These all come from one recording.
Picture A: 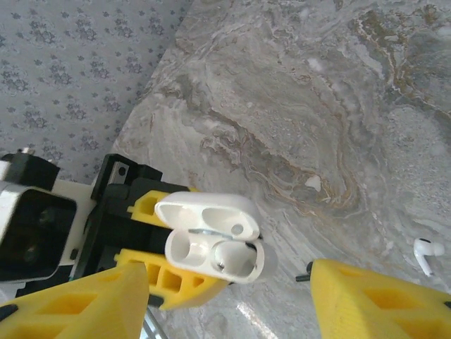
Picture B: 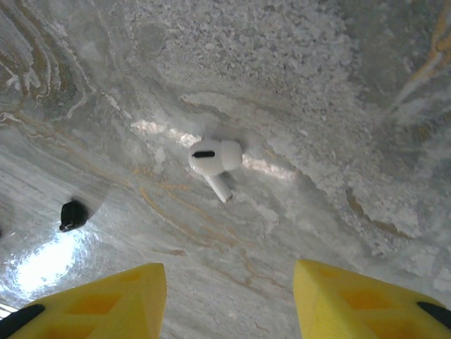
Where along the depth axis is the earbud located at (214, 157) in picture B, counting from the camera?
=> ~4.4 inches
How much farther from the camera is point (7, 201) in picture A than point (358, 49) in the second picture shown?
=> 1.0 inches
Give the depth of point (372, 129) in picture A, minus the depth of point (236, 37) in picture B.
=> 8.7 inches
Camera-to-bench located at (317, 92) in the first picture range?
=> ~14.9 inches
